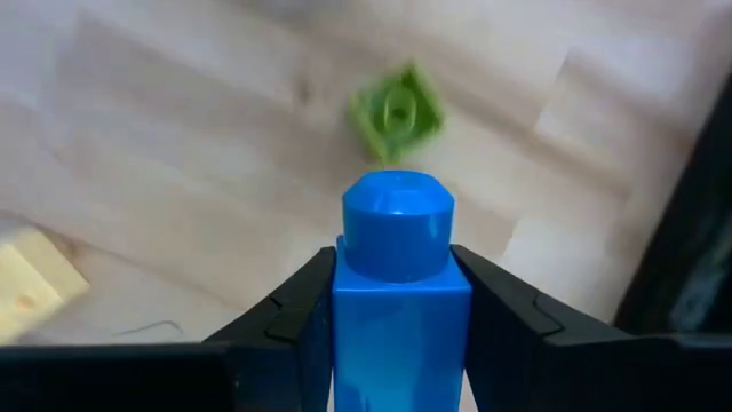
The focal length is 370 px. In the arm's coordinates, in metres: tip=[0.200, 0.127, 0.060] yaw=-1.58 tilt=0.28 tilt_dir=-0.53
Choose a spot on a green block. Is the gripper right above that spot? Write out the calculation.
Green block: pixel (397, 110)
Going straight down, the gripper lands at: (400, 267)
Offset right in the image ≈ 0.011 m
Offset up in the image ≈ 0.052 m
Image right, in the arm's axes = (cos(yaw), sin(yaw)) = (cos(-1.58), sin(-1.58)) = (-0.009, -1.000)
Image up, in the arm's axes = (-sin(yaw), cos(yaw)) = (1.000, -0.009)
Move = offset right × image right + offset up × image up = 0.011 × (-0.009, -1.000) + 0.052 × (1.000, -0.009) = (0.052, -0.011) m
Target = tip + move = (0.200, 0.127) + (0.052, -0.011) = (0.252, 0.116) m
Distance to move = √(0.052² + (-0.011)²) = 0.053 m
Lined up (within 0.02 m)? 0.053 ≥ 0.02, so no
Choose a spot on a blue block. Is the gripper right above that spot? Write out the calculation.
Blue block: pixel (395, 291)
Going straight down, the gripper lands at: (400, 267)
Offset right in the image ≈ -0.008 m
Offset up in the image ≈ 0.004 m
Image right, in the arm's axes = (cos(yaw), sin(yaw)) = (cos(-1.58), sin(-1.58)) = (-0.009, -1.000)
Image up, in the arm's axes = (-sin(yaw), cos(yaw)) = (1.000, -0.009)
Move = offset right × image right + offset up × image up = -0.008 × (-0.009, -1.000) + 0.004 × (1.000, -0.009) = (0.004, 0.008) m
Target = tip + move = (0.200, 0.127) + (0.004, 0.008) = (0.204, 0.135) m
Distance to move = √(0.004² + 0.008²) = 0.009 m
Lined up (within 0.02 m)? 0.009 < 0.02, so yes
